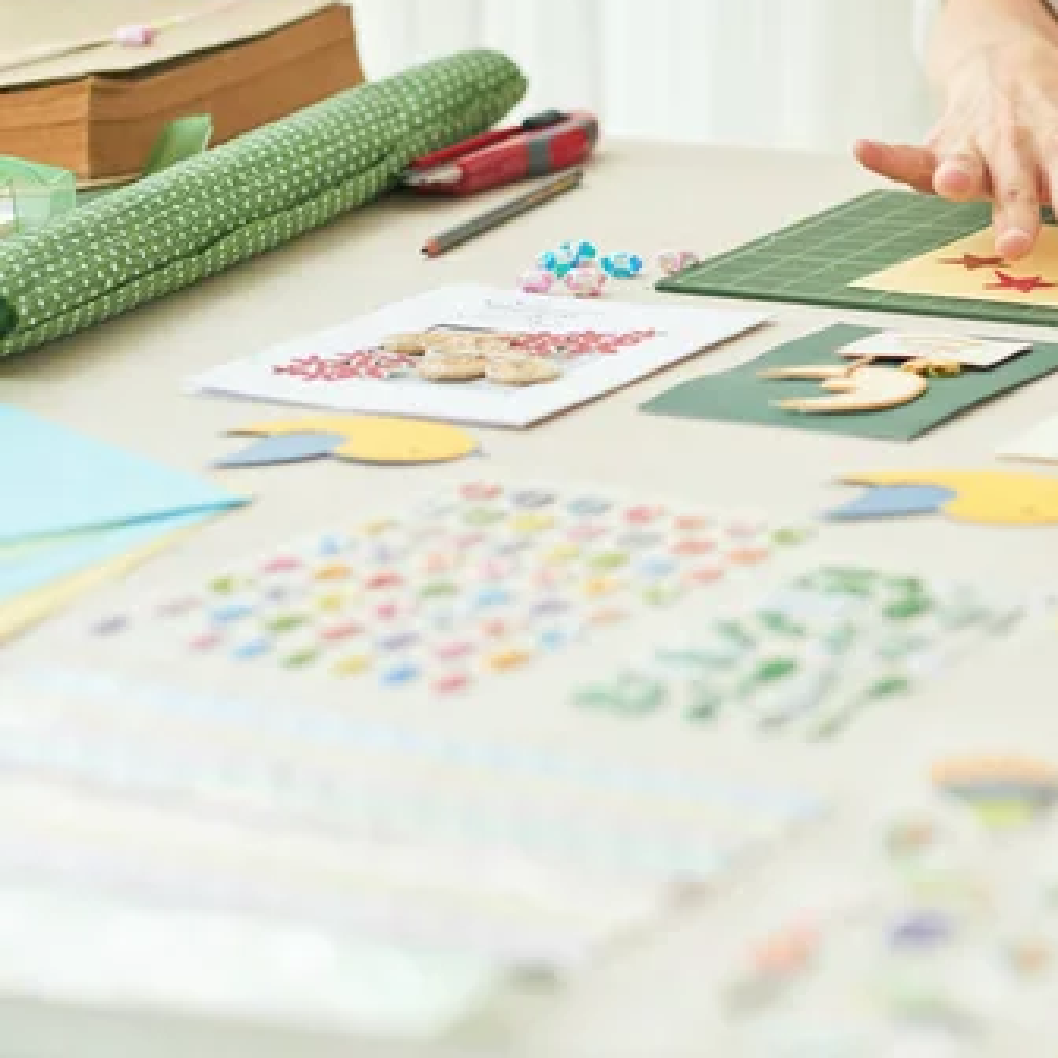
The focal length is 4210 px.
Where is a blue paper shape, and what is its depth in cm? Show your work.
Position in the image: (284, 448)
Edges: (212, 464), (344, 439)
Apparent size = sqrt((344 - 212)^2 + (464 - 439)^2) = 134 px
True size: about 5.1 cm
Depth = focal length * true size / apparent size = 4210 * 5.1 / 134 = 160.2 cm
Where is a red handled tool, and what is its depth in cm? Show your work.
Position in the image: (505, 155)
Edges: (404, 184), (596, 130)
Apparent size = sqrt((596 - 404)^2 + (184 - 130)^2) = 199 px
True size: about 9.8 cm
Depth = focal length * true size / apparent size = 4210 * 9.8 / 199 = 207.3 cm
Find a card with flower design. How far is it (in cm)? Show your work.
Position in the image: (480, 354)
Edges: (190, 385), (763, 322)
Apparent size = sqrt((763 - 190)^2 + (385 - 322)^2) = 576 px
True size: about 23.7 cm
Depth = focal length * true size / apparent size = 4210 * 23.7 / 576 = 173.2 cm
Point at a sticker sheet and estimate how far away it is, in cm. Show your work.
Position in the image: (451, 587)
Edges: (99, 637), (804, 530)
Apparent size = sqrt((804 - 99)^2 + (637 - 530)^2) = 713 px
True size: about 24.6 cm
Depth = focal length * true size / apparent size = 4210 * 24.6 / 713 = 145.3 cm
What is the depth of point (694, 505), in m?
1.536
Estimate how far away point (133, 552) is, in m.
1.496
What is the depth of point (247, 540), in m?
1.511
